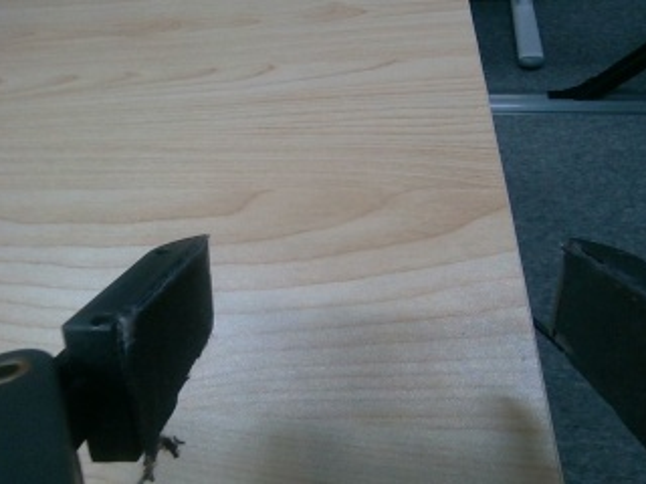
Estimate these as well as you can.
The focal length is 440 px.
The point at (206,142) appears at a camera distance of 20.1 centimeters.
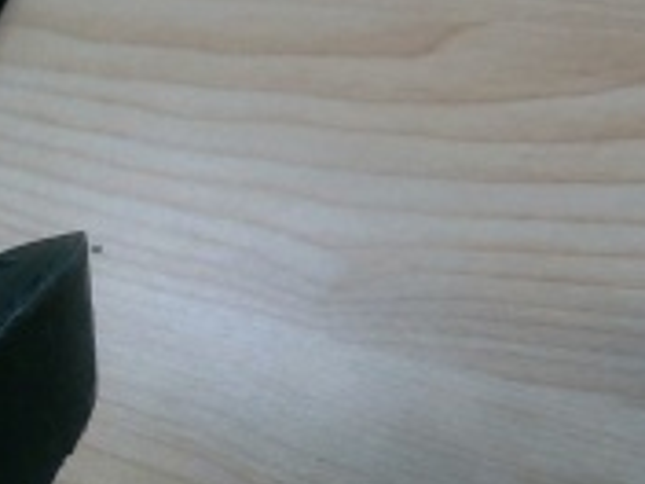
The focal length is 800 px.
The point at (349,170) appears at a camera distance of 16.6 centimeters.
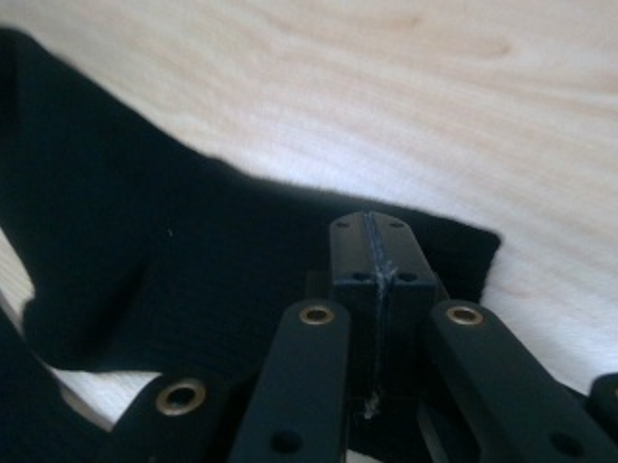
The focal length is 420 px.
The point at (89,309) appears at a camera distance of 13.9 centimeters.
